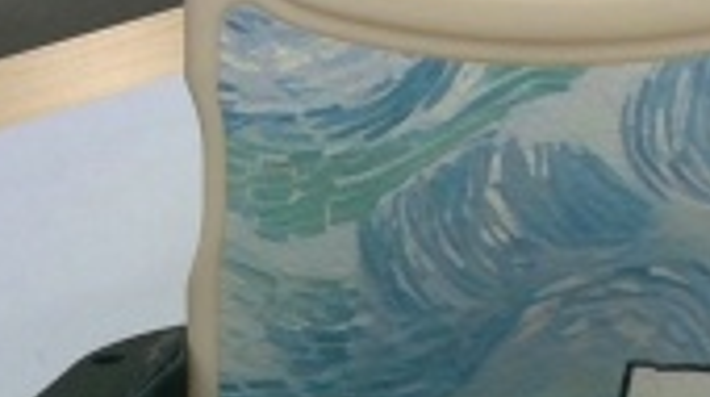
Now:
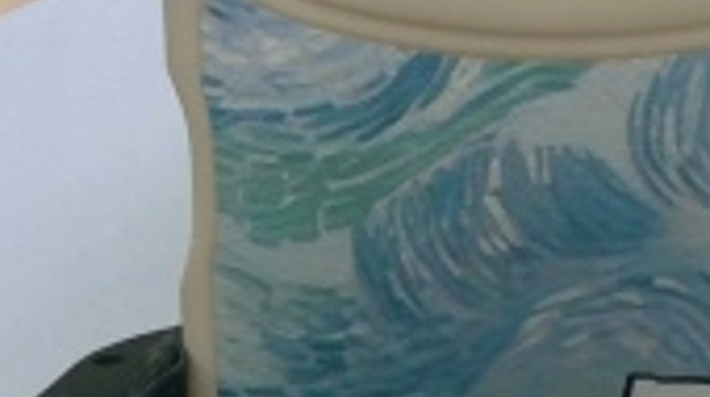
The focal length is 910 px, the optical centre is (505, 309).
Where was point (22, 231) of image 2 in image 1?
hidden
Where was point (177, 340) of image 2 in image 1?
on the gripper
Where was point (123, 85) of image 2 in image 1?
hidden
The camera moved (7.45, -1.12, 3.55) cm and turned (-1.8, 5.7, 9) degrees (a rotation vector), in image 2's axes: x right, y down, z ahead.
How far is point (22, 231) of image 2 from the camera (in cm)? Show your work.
In image 1: hidden, so can't triangulate
Depth by eye ≈ 27.4 cm
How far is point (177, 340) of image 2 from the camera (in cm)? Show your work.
In image 1: it moves with the camera, so can't triangulate
Depth by eye ≈ 8.3 cm
